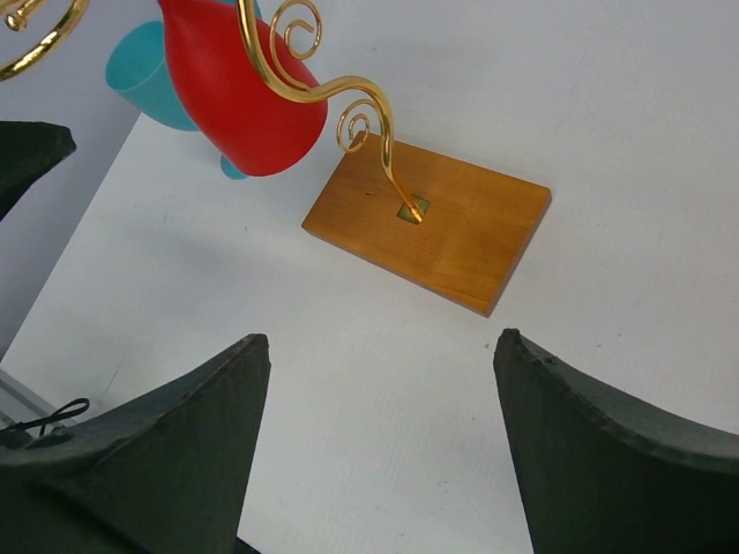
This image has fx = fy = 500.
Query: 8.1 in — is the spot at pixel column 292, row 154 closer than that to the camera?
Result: No.
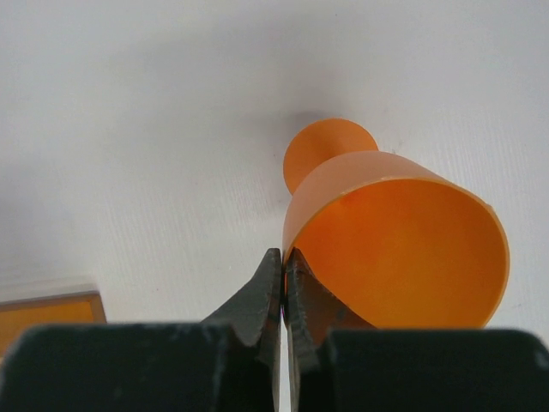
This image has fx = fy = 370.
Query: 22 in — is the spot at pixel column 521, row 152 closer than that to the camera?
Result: Yes.
